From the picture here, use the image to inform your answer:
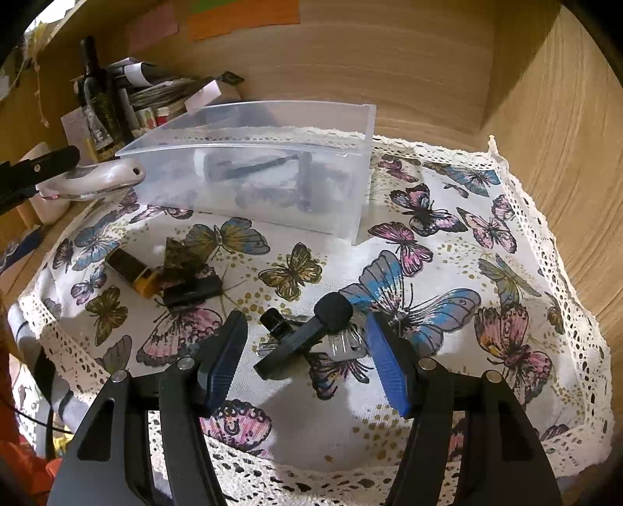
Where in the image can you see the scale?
(97, 181)

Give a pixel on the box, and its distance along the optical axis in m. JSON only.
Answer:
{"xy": [273, 187], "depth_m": 0.172}

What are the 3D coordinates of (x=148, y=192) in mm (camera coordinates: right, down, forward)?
(-173, -73, 218)

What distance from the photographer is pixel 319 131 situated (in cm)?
32.0

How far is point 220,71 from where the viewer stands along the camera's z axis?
12.58 inches

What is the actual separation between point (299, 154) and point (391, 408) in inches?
6.22

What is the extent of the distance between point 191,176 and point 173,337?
0.133m

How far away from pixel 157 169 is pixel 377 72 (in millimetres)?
340

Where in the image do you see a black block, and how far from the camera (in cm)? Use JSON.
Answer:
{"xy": [191, 290], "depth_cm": 15.1}

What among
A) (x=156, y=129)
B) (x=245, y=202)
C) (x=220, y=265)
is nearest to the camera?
(x=220, y=265)

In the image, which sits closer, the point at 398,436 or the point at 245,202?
the point at 398,436

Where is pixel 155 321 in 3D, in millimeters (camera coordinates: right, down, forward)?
(-103, 44, 138)

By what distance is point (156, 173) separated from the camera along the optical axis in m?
0.192

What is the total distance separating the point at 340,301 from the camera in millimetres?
111

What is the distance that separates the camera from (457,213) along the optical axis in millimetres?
205

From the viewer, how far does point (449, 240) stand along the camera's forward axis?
0.183 meters

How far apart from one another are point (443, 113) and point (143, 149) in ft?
1.386

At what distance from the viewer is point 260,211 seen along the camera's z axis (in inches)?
7.62

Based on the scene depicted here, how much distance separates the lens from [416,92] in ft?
0.937

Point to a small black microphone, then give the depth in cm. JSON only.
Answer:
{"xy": [308, 335], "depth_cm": 10.9}

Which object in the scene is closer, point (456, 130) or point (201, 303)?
point (201, 303)
